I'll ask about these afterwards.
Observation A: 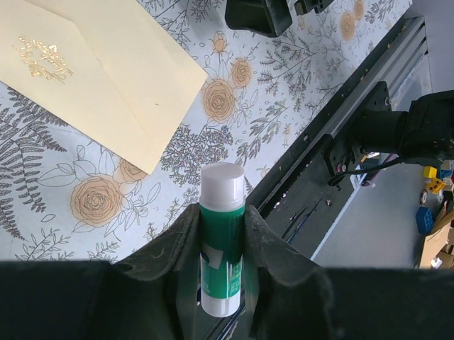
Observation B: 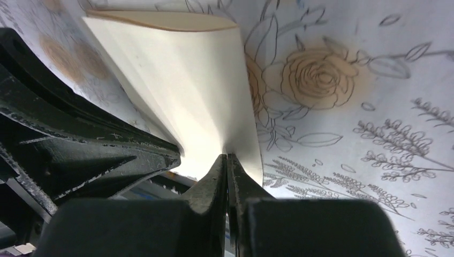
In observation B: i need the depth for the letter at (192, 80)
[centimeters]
11.4

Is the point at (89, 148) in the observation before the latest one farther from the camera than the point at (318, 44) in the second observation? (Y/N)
Y

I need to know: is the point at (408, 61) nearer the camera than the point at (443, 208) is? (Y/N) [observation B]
Y

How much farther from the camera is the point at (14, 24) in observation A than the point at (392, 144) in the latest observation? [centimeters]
10.2

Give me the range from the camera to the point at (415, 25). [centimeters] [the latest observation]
6.1

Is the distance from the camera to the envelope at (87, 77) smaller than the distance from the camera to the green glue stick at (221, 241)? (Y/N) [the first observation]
N

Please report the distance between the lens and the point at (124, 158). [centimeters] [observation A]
24.6

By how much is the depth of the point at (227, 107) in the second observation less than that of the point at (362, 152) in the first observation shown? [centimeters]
35.8

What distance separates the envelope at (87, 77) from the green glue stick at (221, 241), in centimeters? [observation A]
16.6

